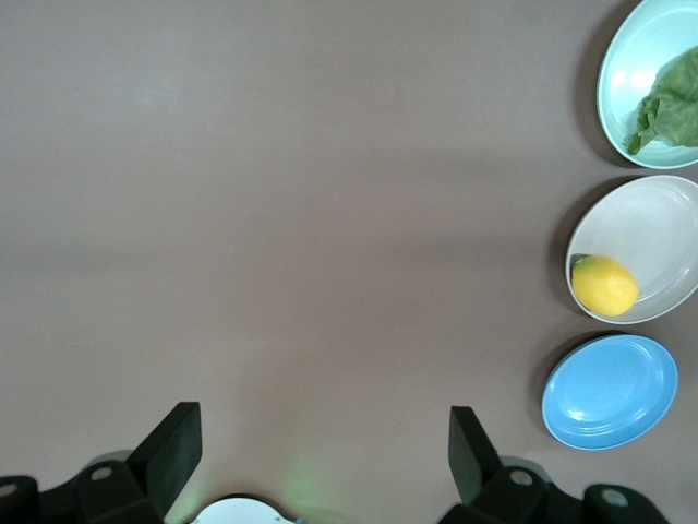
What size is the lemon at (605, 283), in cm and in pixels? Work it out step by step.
Real span ≈ 7.1 cm
Endpoints: (605, 257), (605, 314)
Span in pixels = 314 − 257 = 57 px
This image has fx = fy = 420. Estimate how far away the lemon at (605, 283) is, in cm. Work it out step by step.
Depth = focal length × real span ÷ span in pixels = 420 × 7.1 ÷ 57 = 52.3 cm
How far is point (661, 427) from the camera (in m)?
0.65
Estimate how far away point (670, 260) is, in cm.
55.0
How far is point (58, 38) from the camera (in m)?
0.44
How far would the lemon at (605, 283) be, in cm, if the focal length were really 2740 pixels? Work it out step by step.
Depth = focal length × real span ÷ span in pixels = 2740 × 7.1 ÷ 57 = 341.3 cm
